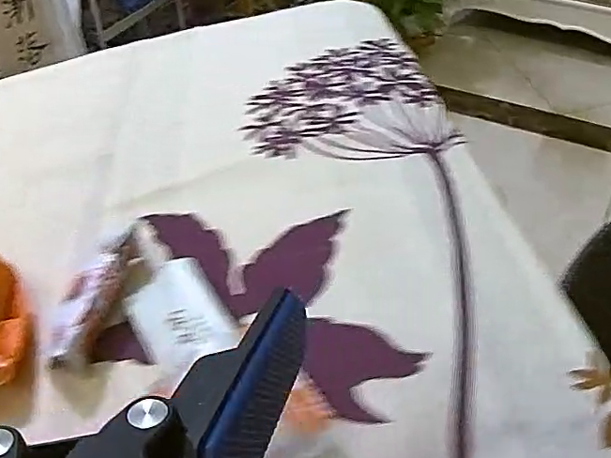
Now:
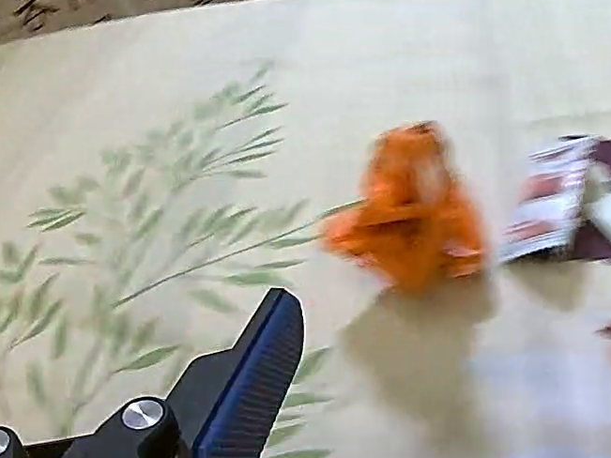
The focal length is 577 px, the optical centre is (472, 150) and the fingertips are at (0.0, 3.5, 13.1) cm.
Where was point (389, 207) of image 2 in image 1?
out of view
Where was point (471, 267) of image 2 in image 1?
[6, 377]
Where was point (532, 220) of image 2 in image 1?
[59, 324]
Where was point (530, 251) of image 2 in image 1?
[52, 357]
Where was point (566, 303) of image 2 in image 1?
[89, 407]
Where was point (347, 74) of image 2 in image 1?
out of view
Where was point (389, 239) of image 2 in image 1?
out of view
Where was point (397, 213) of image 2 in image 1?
out of view
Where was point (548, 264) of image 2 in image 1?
[70, 369]
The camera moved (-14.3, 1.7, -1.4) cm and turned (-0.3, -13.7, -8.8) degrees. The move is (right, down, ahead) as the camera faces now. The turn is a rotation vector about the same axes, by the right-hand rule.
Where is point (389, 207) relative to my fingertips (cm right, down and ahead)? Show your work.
Match in image 1: out of view, so can't triangulate
Estimated depth ≈ 17.7 cm
Right of the camera = (x - centre x) × depth / focal length = (389 - 472) × 17.7 / 577 = -2.5 cm
Down from the camera = (y - centre y) × depth / focal length = (207 - 150) × 17.7 / 577 = 1.7 cm
From the fingertips = (right, down, depth) - fingertips = (-2.5, 1.7, 17.7) - (0.0, 3.5, 13.1) = (-2.5, -1.8, 4.6) cm
Between the fingers? no
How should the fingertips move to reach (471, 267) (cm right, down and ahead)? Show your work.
Match in image 1: (6, 377)
Lens distortion: too large to triangulate
Estimated depth ≈ 19.9 cm
Right of the camera = (x - centre x) × depth / focal length = (471 - 472) × 19.9 / 577 = 0.0 cm
Down from the camera = (y - centre y) × depth / focal length = (267 - 150) × 19.9 / 577 = 4.0 cm
From the fingertips = (right, down, depth) - fingertips = (0.0, 4.0, 19.9) - (0.0, 3.5, 13.1) = (0.0, 0.5, 6.8) cm
Between the fingers? no
